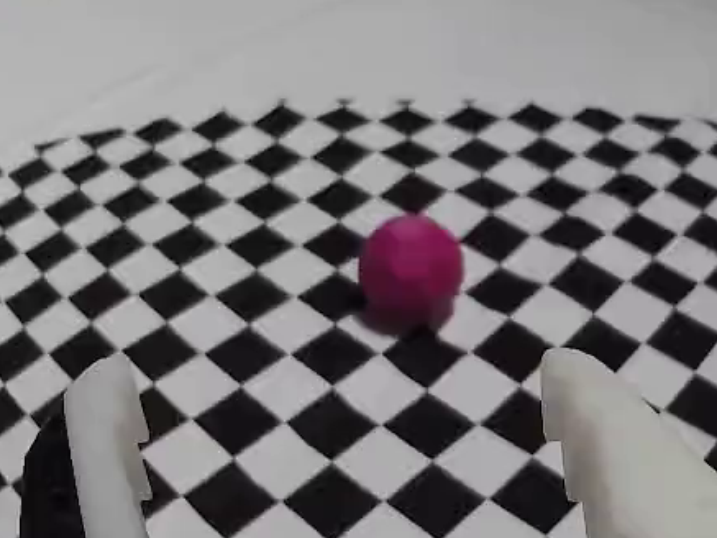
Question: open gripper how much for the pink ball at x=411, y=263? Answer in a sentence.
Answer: That'd be about 3.2 cm.

